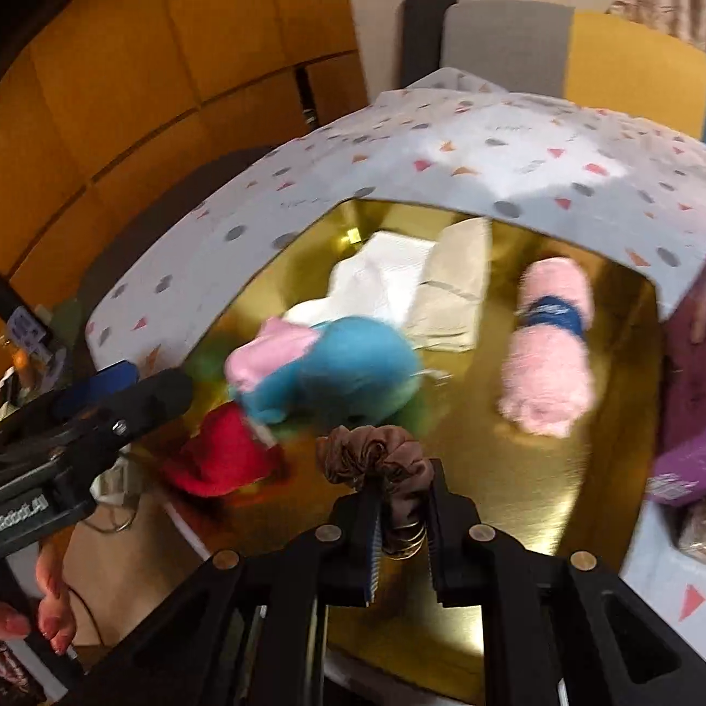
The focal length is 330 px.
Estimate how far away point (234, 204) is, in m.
0.427
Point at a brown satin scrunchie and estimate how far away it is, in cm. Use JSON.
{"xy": [378, 451], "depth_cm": 10.6}
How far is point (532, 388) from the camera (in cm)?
17.0
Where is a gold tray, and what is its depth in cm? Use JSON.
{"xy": [541, 489], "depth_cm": 17.6}
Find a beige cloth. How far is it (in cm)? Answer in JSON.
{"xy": [457, 288], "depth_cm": 22.0}
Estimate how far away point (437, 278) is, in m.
0.227
